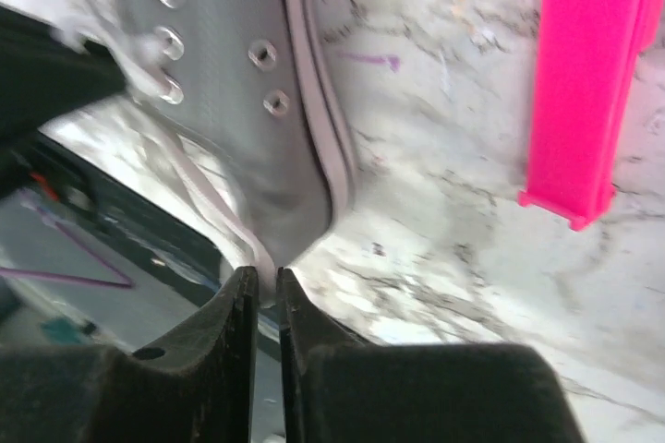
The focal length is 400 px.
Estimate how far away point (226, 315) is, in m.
0.095
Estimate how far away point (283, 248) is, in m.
0.179
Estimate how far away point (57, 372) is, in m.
0.032
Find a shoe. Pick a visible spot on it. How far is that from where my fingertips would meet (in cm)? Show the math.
Where the fingertips would meet: at (267, 274), depth ~ 14.9 cm
Shoe: at (220, 59), depth ~ 13.4 cm
Forward = object depth - fingertip depth = 13.4 - 14.9 = -1.5 cm
Right of the fingertips ~ -1.5 cm
Down from the fingertips ~ -7.4 cm
Straight-line distance = sqrt(forward**2 + right**2 + down**2) = sqrt((-1.5)**2 + (-1.5)**2 + (-7.4)**2) = 7.7 cm
